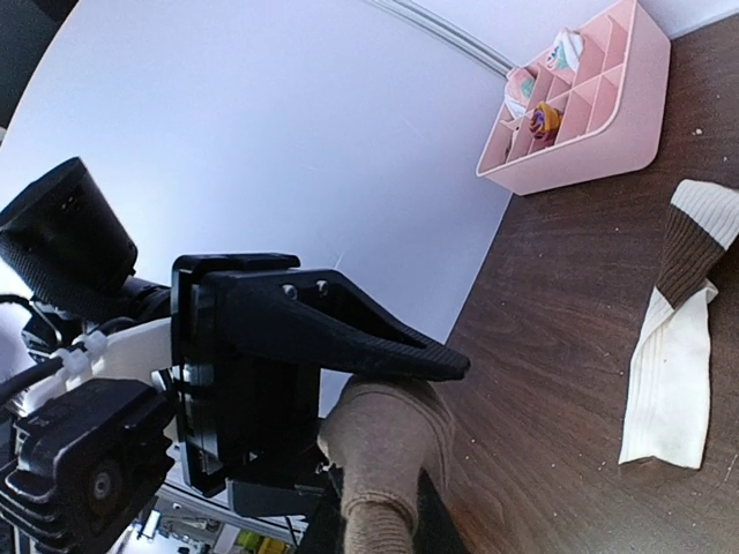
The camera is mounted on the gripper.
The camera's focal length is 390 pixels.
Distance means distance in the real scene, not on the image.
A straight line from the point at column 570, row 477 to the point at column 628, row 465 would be 0.061 m long.
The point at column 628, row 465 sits 0.236 m from the camera.
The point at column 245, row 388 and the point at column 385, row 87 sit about 0.625 m from each other.
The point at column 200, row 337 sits 0.123 m from the camera.
